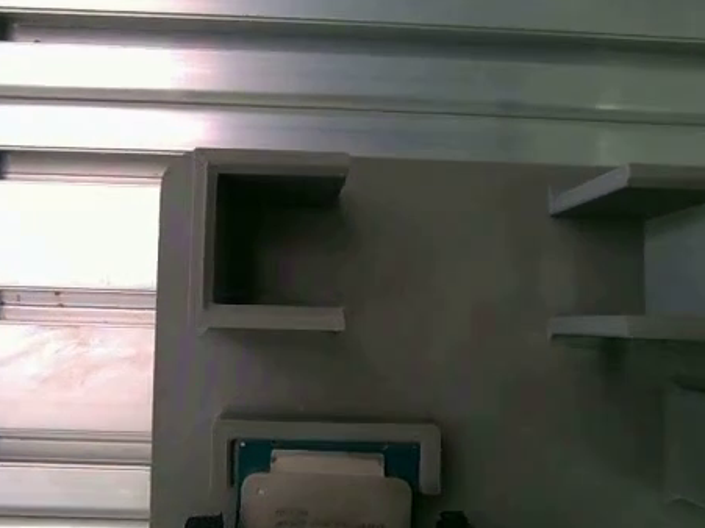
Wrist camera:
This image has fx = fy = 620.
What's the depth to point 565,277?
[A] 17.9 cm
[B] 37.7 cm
A
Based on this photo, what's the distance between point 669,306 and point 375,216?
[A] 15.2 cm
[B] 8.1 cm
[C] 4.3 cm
B
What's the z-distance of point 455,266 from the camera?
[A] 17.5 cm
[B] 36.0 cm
A
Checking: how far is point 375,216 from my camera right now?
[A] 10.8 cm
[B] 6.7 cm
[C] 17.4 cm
C
